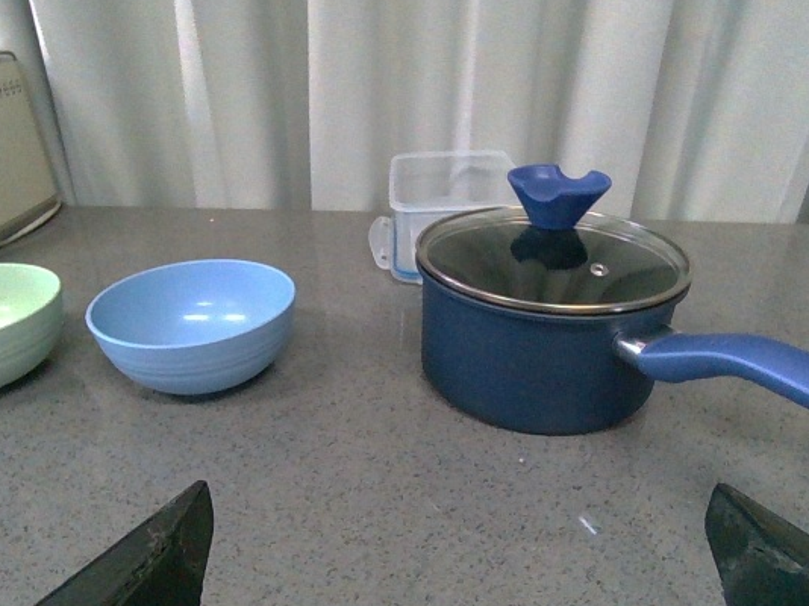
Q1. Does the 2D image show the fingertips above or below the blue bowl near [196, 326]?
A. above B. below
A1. B.

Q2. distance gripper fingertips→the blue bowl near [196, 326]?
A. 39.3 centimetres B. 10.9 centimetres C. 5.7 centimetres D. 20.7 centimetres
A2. A.

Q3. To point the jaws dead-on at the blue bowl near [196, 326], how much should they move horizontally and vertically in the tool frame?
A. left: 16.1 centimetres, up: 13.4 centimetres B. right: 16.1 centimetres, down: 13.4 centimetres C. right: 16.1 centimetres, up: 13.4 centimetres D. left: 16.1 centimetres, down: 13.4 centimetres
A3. D.

